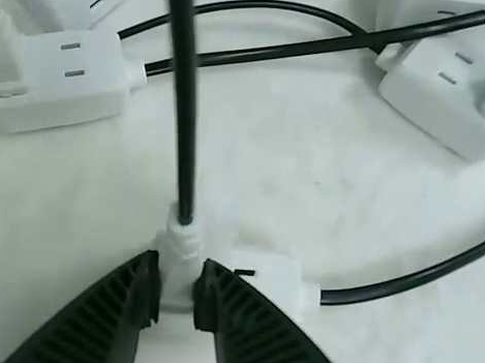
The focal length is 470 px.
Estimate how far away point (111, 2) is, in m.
0.194
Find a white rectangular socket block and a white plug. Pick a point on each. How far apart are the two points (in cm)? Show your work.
White rectangular socket block: at (76, 71), depth: about 17.2 cm
White plug: at (438, 82), depth: about 17.1 cm
Difference across the image: about 13.3 cm
Depth difference = 17.2 - 17.1 = 0.1 cm
Straight-line distance = sqrt(difference across the image^2 + depth difference^2) = sqrt(13.3^2 + 0.1^2) = 13.3 cm
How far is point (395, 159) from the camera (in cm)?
17.7
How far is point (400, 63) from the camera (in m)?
0.173
